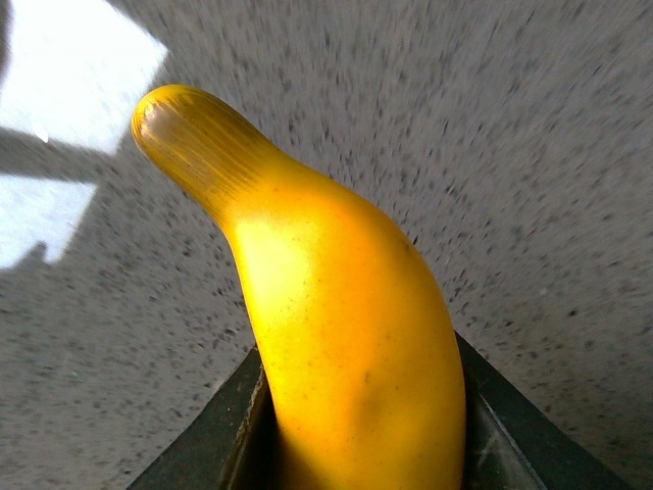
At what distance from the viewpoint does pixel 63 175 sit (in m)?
0.16

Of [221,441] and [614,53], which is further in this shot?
[614,53]

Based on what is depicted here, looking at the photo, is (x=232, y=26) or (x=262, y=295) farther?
(x=232, y=26)

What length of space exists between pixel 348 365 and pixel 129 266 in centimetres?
13.1

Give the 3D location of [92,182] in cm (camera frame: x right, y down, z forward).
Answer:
(-9.5, -2.7, 16.3)

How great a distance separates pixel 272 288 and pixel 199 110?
1.37 inches

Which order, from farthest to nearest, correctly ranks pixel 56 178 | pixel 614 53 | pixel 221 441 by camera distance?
1. pixel 56 178
2. pixel 614 53
3. pixel 221 441

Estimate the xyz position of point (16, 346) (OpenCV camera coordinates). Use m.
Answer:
(-0.133, 0.041, 0.172)

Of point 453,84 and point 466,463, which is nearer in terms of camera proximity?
point 466,463

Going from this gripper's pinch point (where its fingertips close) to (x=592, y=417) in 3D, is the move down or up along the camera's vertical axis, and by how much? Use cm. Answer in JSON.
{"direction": "down", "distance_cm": 3.9}

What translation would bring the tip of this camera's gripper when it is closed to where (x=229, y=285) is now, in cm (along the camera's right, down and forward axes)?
(-4.6, -0.9, 5.9)

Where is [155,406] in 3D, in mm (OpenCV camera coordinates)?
(-71, 65, 166)

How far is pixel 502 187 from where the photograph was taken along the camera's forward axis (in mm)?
149

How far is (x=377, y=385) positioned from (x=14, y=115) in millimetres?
185

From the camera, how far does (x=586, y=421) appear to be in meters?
0.15

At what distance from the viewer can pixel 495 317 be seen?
150 millimetres

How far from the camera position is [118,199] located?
0.16 metres

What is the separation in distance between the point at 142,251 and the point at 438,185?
0.12m

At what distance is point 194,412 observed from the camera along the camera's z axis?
165 mm

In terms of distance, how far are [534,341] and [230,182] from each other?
13.0 cm

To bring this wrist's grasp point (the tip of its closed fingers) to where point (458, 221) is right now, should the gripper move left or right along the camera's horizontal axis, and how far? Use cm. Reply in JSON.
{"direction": "right", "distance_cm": 4.1}

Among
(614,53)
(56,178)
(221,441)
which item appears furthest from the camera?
(56,178)

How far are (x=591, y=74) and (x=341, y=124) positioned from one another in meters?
0.09

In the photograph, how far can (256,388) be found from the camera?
0.07 metres

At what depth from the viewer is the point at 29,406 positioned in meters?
0.17

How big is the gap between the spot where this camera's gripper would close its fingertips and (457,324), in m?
0.07

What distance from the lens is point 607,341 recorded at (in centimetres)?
14.6
